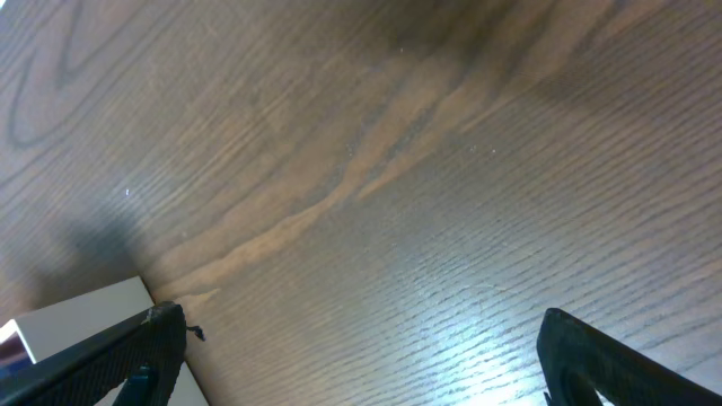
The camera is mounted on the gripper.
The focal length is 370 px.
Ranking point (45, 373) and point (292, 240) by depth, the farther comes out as point (292, 240).
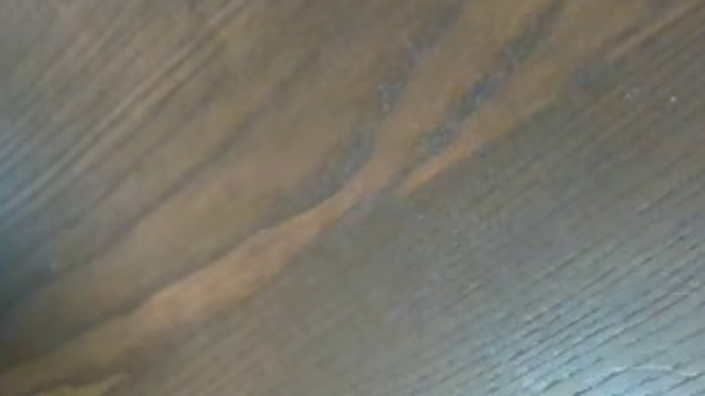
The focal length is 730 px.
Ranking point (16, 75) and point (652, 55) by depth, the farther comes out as point (16, 75).
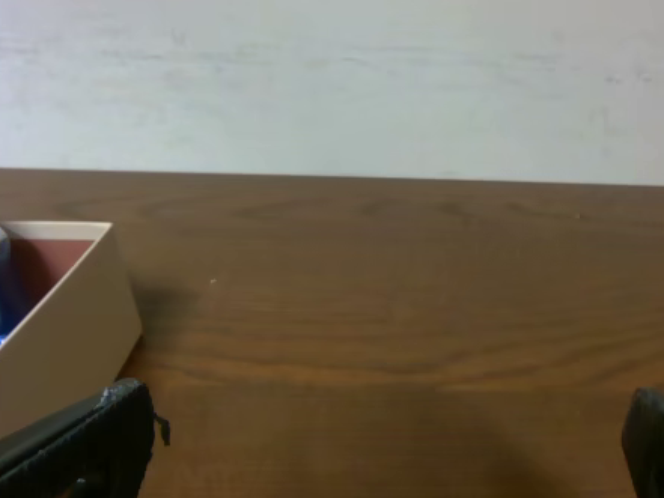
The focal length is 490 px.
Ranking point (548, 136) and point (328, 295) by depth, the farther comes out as point (548, 136).
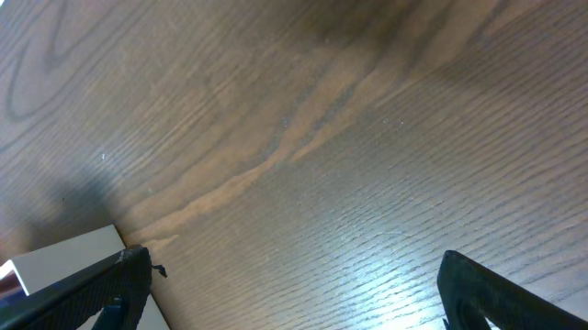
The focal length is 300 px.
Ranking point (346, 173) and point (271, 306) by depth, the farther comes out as point (271, 306).
